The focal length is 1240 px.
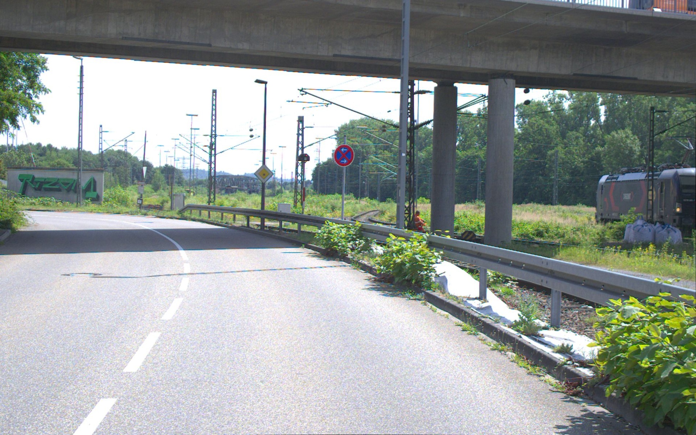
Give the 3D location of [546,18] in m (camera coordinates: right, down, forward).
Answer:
(6.73, -6.48, 41.66)

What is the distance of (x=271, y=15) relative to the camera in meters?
40.0

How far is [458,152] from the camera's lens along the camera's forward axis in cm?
5242

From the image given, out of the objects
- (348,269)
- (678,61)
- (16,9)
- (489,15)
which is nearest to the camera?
(348,269)

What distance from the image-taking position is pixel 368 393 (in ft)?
31.0

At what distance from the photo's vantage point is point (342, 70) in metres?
50.5

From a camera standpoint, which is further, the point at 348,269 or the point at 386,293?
the point at 348,269

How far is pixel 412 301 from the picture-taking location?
17.3 m

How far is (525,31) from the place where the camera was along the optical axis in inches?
1734

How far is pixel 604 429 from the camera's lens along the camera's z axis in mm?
8002

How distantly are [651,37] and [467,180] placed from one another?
10648 mm

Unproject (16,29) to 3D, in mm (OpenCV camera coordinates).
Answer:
(-9499, -5261, 35867)

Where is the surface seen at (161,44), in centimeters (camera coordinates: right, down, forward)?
(-586, -534, 3947)

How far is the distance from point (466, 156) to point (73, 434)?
149 feet

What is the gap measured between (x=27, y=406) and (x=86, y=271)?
15247 millimetres

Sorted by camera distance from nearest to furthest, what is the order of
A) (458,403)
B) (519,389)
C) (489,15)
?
(458,403), (519,389), (489,15)

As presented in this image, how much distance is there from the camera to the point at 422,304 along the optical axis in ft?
55.4

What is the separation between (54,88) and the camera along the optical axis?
182ft

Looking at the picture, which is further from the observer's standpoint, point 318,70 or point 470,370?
point 318,70

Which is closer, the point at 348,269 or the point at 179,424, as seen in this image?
the point at 179,424

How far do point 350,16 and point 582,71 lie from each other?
1012 centimetres

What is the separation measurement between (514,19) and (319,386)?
33.1 meters

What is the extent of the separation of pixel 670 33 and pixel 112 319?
111ft
